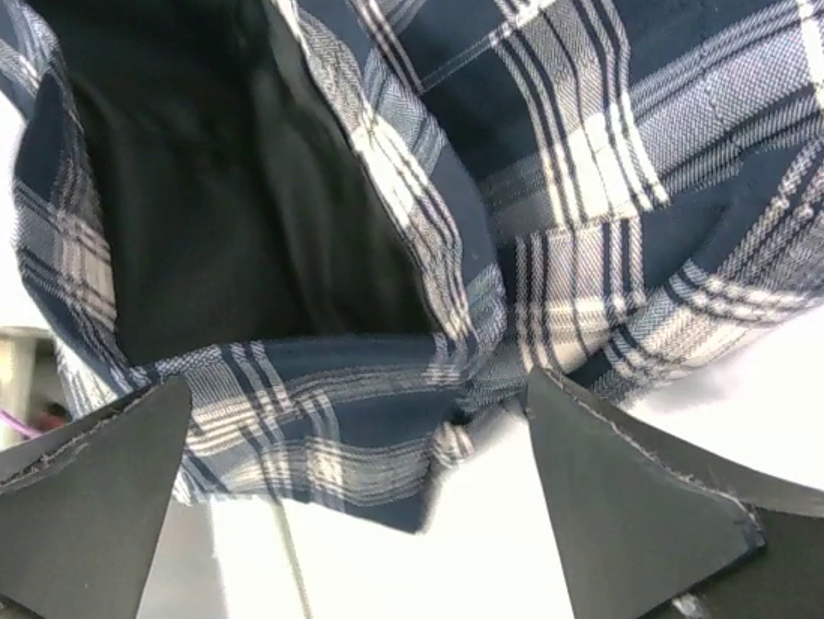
**Tell me the sideways distance I'd have to cover to line up with the cloth at (601, 135). Use millimeters. Positive means right.**
80

**Question for the scene: gripper goes 170 millimetres ahead in its facing direction — is the cloth at (601, 135) still beyond it?**
No

